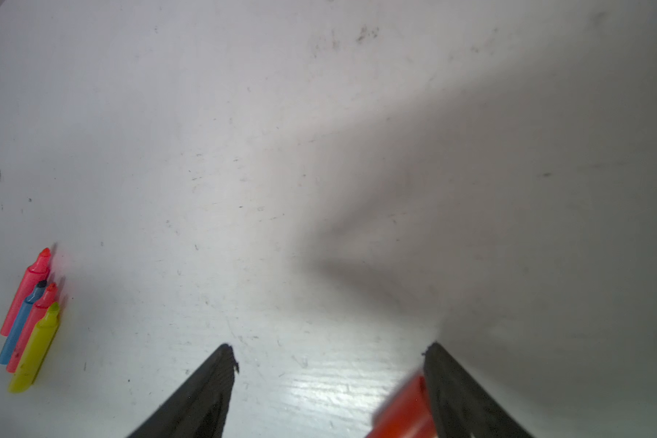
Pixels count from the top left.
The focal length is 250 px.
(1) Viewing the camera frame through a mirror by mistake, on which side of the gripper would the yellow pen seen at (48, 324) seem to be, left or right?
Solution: right
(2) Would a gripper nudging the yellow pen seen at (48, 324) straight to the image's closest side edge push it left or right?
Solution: left
